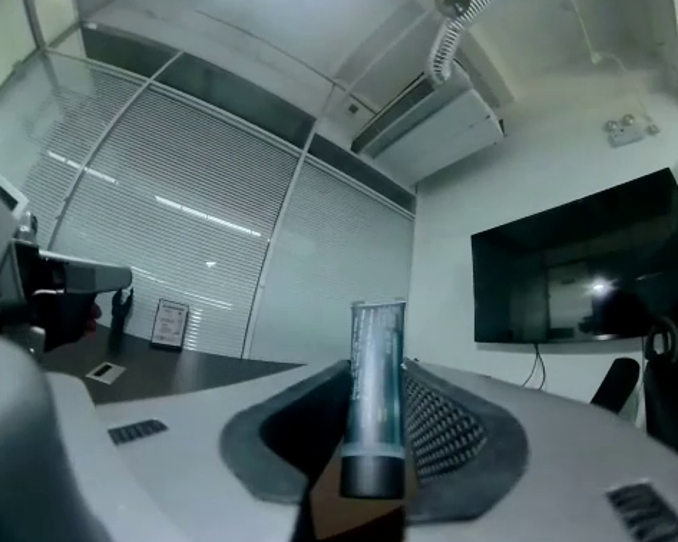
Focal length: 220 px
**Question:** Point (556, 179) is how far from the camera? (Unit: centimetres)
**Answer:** 95.8 centimetres

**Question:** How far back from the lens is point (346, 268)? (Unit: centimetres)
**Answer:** 162.5 centimetres

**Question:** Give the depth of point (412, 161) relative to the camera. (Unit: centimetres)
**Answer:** 177.9 centimetres

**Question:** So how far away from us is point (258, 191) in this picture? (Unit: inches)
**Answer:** 53.5 inches

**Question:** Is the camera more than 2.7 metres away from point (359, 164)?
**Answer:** no

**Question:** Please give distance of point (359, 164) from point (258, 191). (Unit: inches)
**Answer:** 38.0 inches

